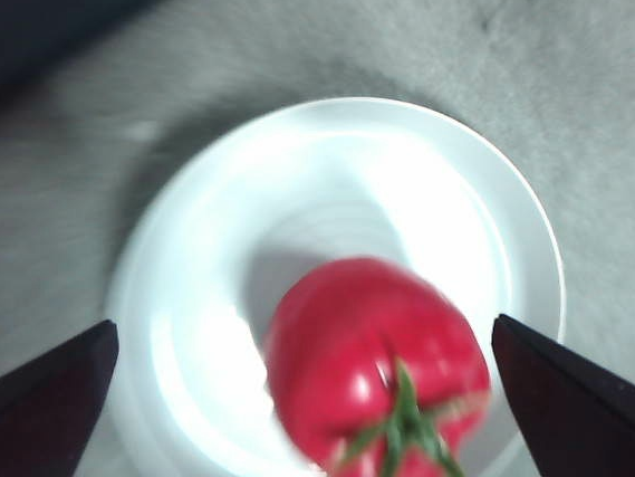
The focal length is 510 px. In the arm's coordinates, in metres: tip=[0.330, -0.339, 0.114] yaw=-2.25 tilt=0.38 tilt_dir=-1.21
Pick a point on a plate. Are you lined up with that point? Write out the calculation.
Plate: pixel (222, 164)
Going straight down, the gripper lands at: (268, 275)
Offset right in the picture ≈ -0.019 m
Offset up in the picture ≈ 0.044 m
Picture right, in the arm's axes = (cos(yaw), sin(yaw)) = (cos(-2.25), sin(-2.25)) = (-0.628, -0.778)
Picture up, in the arm's axes = (-sin(yaw), cos(yaw)) = (0.778, -0.628)
Move = offset right × picture right + offset up × picture up = -0.019 × (-0.628, -0.778) + 0.044 × (0.778, -0.628) = (0.046, -0.013) m
New position = tip + move = (0.330, -0.339) + (0.046, -0.013) = (0.376, -0.352) m
Length of the move = √(0.046² + (-0.013)²) = 0.048 m
Lined up (within 0.02 m)? 0.048 ≥ 0.02, so no
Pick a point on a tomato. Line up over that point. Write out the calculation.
Tomato: pixel (377, 365)
Going straight down, the gripper lands at: (268, 275)
Offset right in the picture ≈ 0.023 m
Offset up in the picture ≈ -0.015 m
Picture right, in the arm's axes = (cos(yaw), sin(yaw)) = (cos(-2.25), sin(-2.25)) = (-0.628, -0.778)
Picture up, in the arm's axes = (-sin(yaw), cos(yaw)) = (0.778, -0.628)
Move = offset right × picture right + offset up × picture up = 0.023 × (-0.628, -0.778) + (-0.015) × (0.778, -0.628) = (-0.026, -0.008) m
New position = tip + move = (0.330, -0.339) + (-0.026, -0.008) = (0.304, -0.347) m
Length of the move = √((-0.026)² + (-0.008)²) = 0.027 m
Already lined up (within 0.02 m)? 0.027 ≥ 0.02, so no
